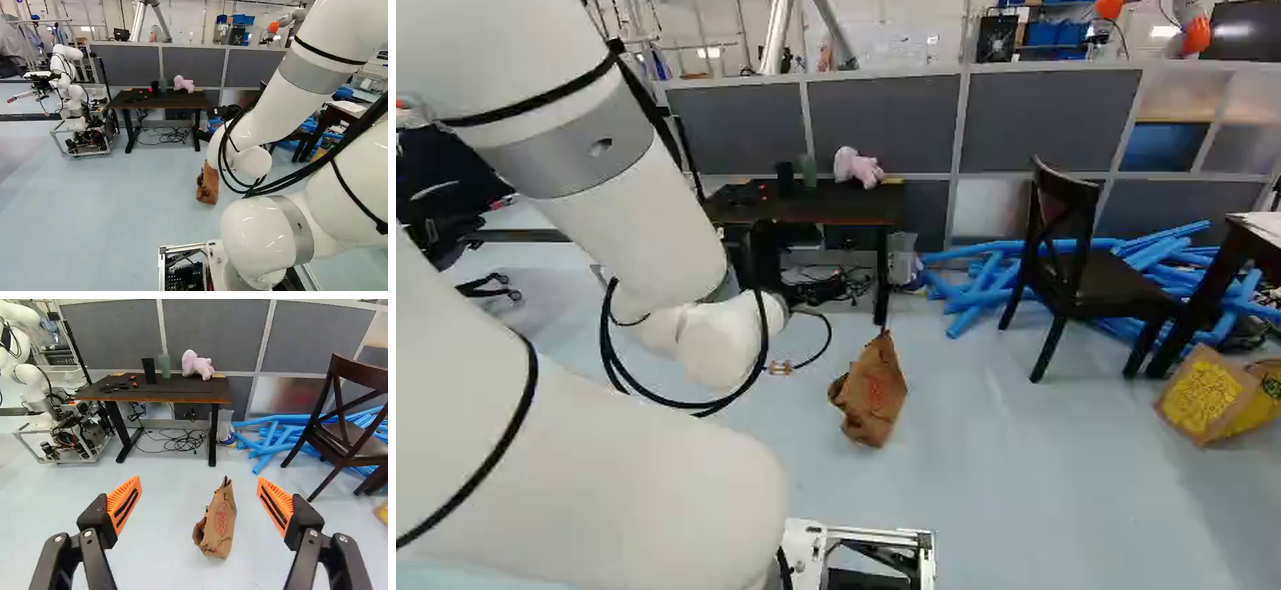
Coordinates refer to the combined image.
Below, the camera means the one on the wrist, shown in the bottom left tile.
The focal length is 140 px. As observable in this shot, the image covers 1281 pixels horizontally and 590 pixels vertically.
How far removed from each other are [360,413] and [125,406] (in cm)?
239.5

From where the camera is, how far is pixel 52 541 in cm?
9.6

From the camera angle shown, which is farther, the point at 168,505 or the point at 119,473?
the point at 119,473

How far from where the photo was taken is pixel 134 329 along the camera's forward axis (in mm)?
1261

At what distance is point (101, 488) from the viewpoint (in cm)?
118.5

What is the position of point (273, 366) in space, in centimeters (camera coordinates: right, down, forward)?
(69.8, -80.2, 137.2)

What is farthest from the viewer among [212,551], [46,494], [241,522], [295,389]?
[295,389]

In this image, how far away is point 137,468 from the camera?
1358 millimetres

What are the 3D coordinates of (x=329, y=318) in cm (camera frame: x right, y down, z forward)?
(104.5, -106.6, 112.3)

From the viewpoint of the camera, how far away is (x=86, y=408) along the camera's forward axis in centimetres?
123.7

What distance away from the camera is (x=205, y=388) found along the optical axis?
1.11m

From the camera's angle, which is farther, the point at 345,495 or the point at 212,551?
the point at 345,495

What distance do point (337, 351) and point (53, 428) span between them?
2.44 meters

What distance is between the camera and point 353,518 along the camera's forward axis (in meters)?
1.01

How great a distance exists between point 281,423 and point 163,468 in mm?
1374

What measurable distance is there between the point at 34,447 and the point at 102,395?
1.37 m

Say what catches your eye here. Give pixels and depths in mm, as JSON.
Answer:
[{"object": "crumpled brown paper bag", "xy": [219, 525], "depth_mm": 784}, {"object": "pale blue floor", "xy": [152, 560], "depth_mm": 822}]

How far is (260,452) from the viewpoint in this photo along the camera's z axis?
1.33 m
